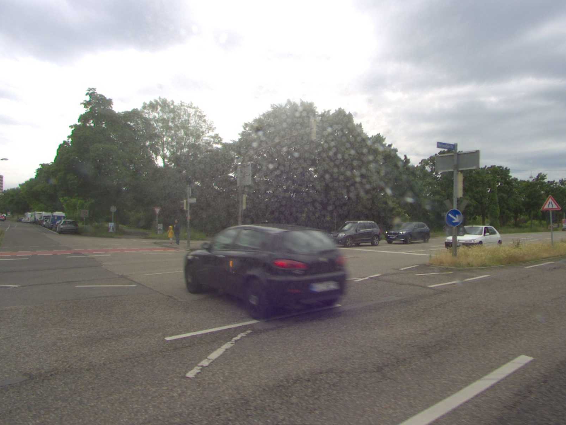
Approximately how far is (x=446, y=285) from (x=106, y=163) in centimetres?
3497

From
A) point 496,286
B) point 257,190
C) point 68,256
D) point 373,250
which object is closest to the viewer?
point 496,286

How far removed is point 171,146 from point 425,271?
37351 mm

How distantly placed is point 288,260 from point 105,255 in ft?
43.1

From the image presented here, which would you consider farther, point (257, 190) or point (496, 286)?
point (257, 190)

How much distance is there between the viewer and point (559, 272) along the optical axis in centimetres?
1050

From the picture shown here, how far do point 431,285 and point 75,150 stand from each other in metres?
37.7

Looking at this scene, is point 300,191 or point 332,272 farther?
point 300,191

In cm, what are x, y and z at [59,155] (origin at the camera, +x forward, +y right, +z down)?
(3575, -2213, -545)

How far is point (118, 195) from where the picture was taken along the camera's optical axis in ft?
132

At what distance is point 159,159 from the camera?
3827cm

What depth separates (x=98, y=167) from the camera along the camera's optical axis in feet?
117

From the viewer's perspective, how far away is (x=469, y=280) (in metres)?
9.03

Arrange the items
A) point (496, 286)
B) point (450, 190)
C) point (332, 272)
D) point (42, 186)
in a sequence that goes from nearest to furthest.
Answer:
point (332, 272)
point (496, 286)
point (450, 190)
point (42, 186)

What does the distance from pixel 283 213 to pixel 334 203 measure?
612cm

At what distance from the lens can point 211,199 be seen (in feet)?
137

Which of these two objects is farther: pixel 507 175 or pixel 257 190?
pixel 507 175

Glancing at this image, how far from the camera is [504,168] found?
67.3 m

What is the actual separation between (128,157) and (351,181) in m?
23.0

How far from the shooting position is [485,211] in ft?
228

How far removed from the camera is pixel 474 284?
8443 mm

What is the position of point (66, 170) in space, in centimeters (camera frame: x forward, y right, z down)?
(3583, -2155, -401)

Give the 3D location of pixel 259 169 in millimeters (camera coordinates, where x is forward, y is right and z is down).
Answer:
(35650, -2367, -4238)
